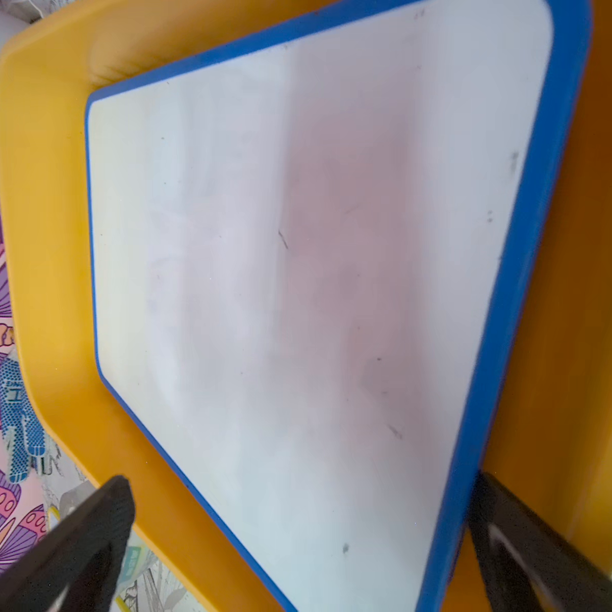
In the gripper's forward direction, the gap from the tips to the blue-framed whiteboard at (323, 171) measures 5.7 cm.
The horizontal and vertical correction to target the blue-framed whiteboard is 0.7 cm to the right and 7.3 cm up.
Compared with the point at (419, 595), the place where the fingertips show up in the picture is higher.
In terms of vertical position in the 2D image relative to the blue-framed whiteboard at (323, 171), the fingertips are further down.
